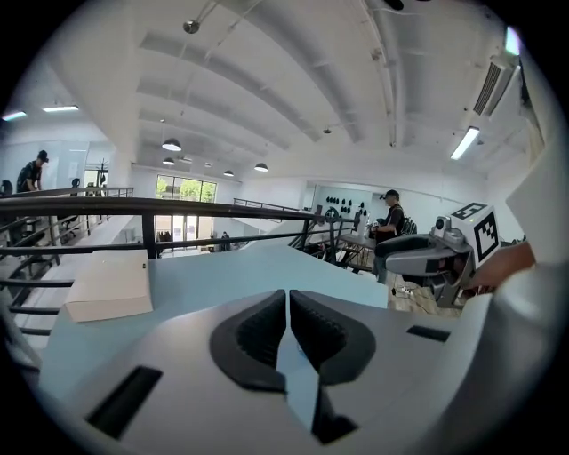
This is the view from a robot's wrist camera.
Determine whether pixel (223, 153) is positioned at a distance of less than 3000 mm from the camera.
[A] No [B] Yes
A
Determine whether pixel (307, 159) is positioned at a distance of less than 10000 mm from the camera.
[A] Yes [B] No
A
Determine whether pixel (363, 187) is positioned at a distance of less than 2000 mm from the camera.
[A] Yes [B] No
B
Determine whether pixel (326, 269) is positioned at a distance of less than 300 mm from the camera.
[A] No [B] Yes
A
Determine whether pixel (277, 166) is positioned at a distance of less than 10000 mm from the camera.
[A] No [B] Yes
B
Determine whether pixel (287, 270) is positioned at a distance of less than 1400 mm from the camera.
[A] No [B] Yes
B
